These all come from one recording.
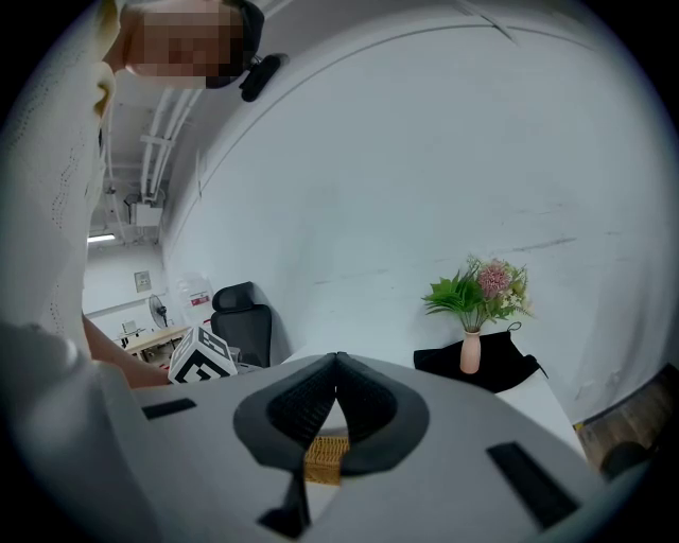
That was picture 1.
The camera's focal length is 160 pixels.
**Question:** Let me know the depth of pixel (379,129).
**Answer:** 0.446 metres.

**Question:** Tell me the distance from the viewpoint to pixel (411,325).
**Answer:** 0.516 metres.

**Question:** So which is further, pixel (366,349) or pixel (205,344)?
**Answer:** Pixel (366,349).

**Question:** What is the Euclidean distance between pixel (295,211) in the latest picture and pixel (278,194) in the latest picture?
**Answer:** 0.148 metres.

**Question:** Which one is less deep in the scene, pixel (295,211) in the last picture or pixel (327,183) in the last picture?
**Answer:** Pixel (327,183) in the last picture.

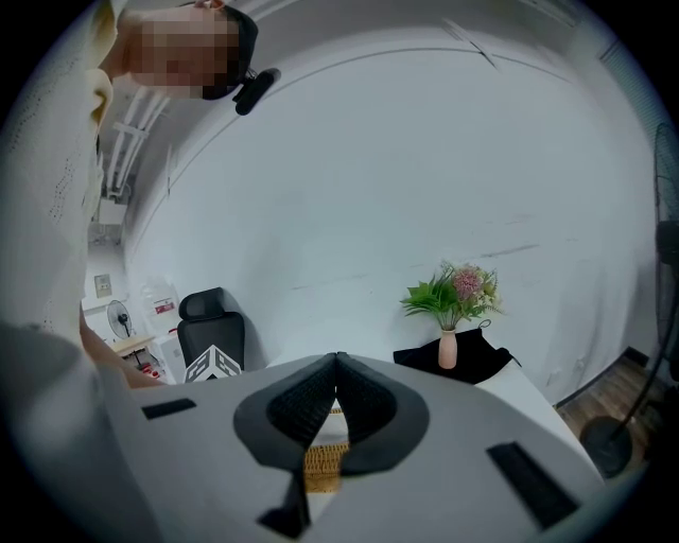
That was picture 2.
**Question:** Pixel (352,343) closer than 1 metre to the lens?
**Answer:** Yes.

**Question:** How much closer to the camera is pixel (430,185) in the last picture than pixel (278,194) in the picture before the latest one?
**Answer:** 0.244 metres.

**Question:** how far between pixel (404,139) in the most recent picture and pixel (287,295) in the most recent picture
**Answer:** 0.759 metres.

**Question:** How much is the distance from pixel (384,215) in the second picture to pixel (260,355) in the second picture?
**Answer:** 0.884 metres.

